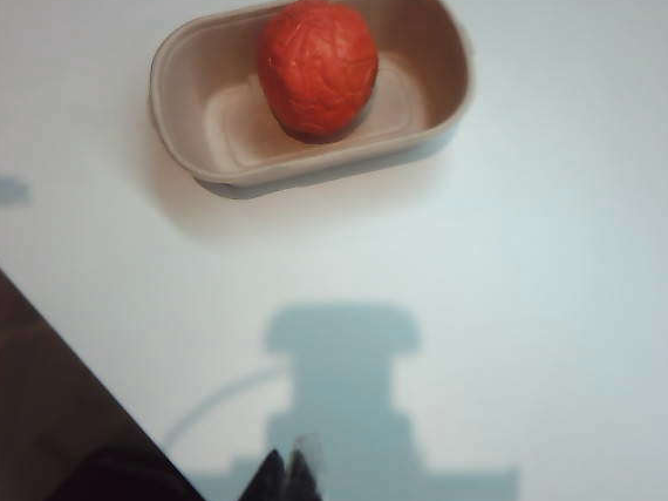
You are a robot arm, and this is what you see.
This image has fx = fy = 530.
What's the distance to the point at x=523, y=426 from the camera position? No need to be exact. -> about 311 millimetres
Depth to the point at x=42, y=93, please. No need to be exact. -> about 379 millimetres
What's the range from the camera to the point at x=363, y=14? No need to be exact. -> about 351 millimetres
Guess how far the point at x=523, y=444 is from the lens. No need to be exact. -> about 309 millimetres
